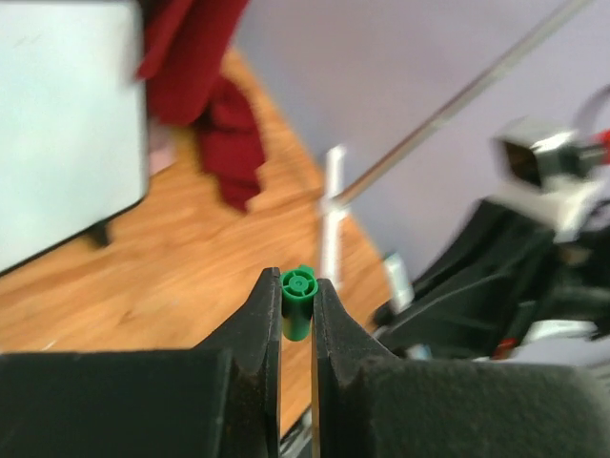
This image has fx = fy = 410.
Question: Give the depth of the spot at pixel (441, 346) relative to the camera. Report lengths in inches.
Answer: 11.0 inches or so.

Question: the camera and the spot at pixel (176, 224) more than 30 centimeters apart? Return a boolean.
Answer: true

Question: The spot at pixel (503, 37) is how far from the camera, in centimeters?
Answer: About 67.5 centimeters.

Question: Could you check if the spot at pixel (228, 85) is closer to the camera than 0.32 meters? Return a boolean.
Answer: false

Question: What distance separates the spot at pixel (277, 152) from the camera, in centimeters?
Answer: 76.6 centimeters.

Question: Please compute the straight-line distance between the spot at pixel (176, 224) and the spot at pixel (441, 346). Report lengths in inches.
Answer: Straight line: 14.2 inches.

